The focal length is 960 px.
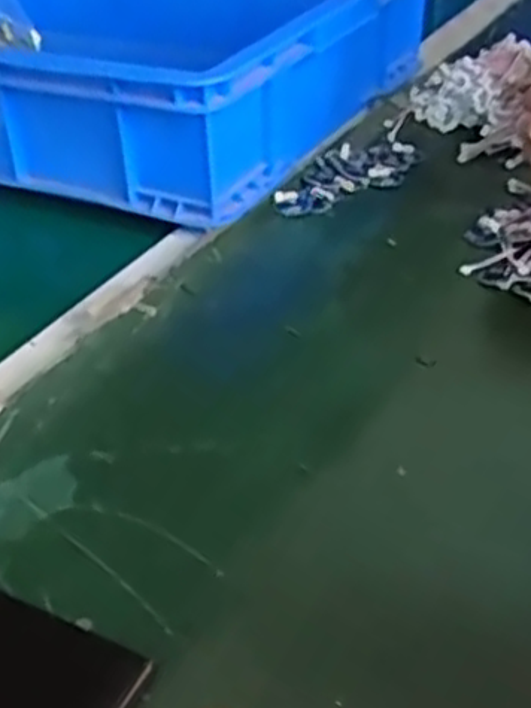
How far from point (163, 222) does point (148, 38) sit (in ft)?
1.73

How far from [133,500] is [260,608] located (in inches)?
3.81

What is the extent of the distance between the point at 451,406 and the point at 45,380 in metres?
0.24

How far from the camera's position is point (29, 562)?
46.0 cm

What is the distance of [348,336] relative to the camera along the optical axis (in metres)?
0.63

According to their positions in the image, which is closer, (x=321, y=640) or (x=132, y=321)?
(x=321, y=640)

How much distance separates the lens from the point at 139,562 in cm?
46.3

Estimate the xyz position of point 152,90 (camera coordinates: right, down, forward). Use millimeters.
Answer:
(-80, -187, 680)

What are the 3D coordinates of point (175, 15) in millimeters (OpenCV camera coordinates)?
(-107, -396, 1132)

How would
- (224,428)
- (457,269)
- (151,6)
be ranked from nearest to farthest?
1. (224,428)
2. (457,269)
3. (151,6)

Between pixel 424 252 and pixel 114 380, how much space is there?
26.8 centimetres

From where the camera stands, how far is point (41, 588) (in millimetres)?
446

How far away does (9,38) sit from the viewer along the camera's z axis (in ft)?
3.35

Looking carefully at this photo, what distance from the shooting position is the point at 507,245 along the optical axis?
2.337 feet

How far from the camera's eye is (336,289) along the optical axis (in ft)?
2.22

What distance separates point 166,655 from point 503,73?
64.4 centimetres

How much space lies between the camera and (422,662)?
1.371ft

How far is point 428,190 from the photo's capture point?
2.683ft

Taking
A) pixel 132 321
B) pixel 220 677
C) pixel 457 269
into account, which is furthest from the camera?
pixel 457 269

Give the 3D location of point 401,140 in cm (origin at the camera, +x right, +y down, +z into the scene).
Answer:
(11.8, -18.7, 86.3)

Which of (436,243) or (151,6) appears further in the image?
(151,6)

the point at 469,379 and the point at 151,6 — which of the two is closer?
the point at 469,379

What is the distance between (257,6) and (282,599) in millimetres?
797
